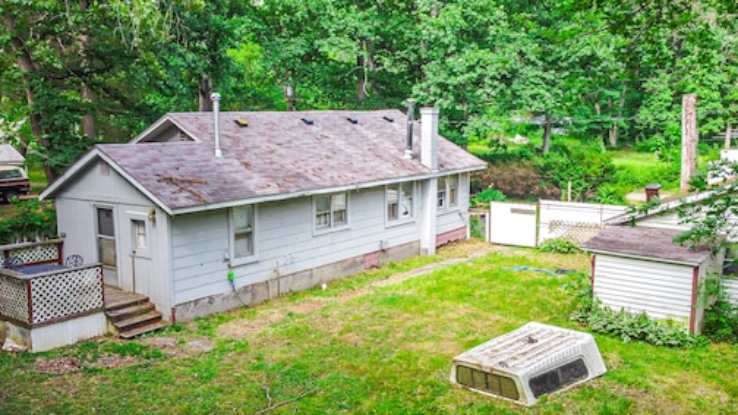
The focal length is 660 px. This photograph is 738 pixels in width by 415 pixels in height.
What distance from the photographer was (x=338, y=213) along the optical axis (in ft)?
61.5

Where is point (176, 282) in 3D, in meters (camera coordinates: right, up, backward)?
(-4.14, -1.61, -14.16)

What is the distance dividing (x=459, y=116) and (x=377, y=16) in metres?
5.85

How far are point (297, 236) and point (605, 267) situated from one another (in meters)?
7.67

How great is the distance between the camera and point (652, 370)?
1190cm

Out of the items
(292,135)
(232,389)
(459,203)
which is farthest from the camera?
(459,203)

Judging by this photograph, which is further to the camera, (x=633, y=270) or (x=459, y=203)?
(x=459, y=203)

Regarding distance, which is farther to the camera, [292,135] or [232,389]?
[292,135]

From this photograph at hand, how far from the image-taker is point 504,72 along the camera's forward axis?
90.4ft

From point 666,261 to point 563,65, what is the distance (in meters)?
18.2

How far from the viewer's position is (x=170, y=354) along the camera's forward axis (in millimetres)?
12602

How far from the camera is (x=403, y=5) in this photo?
3135 centimetres

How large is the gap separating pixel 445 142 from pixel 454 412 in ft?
52.9

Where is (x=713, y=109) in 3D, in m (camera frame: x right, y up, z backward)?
(19.18, 5.46, -36.27)

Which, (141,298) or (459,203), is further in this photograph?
(459,203)

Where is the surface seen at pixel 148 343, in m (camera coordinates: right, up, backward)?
(-4.37, -2.70, -13.02)

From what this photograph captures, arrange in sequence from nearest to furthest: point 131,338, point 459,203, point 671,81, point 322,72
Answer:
point 131,338 → point 459,203 → point 322,72 → point 671,81

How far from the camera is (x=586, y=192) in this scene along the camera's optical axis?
30674 millimetres

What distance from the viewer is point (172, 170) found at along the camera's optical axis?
49.2 ft

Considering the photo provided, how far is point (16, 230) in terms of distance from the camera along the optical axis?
1796 centimetres

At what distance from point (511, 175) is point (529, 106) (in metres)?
5.64

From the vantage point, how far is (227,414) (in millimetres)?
10086

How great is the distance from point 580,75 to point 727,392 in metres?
20.4
